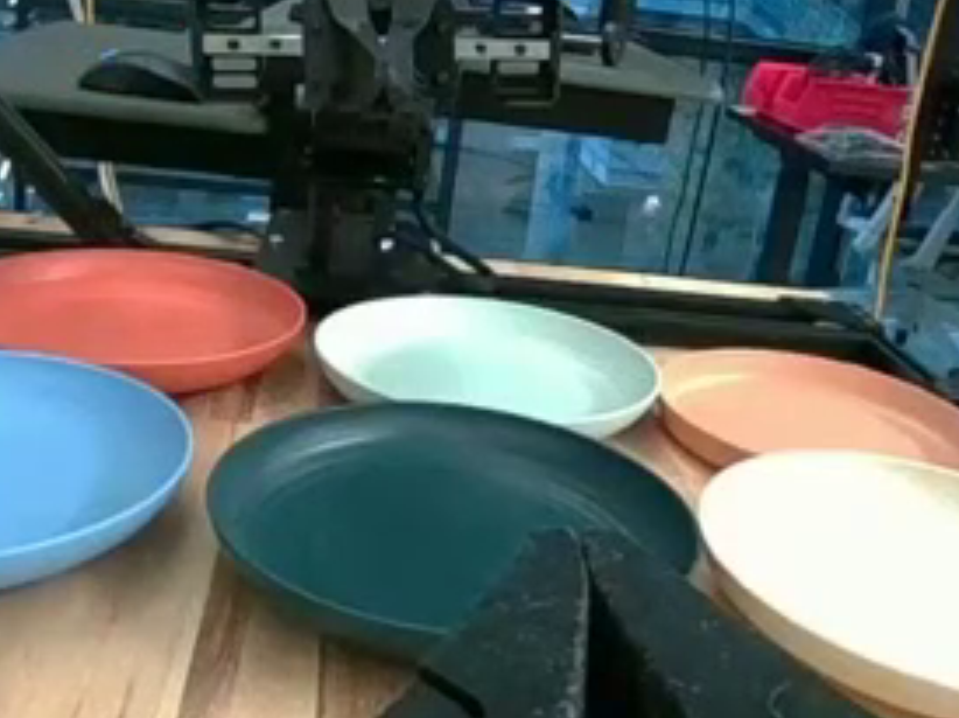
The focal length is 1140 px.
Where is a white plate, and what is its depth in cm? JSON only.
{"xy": [446, 348], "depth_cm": 68.6}
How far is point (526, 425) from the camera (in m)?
0.541
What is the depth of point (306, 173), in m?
0.734
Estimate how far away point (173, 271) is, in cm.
69.6
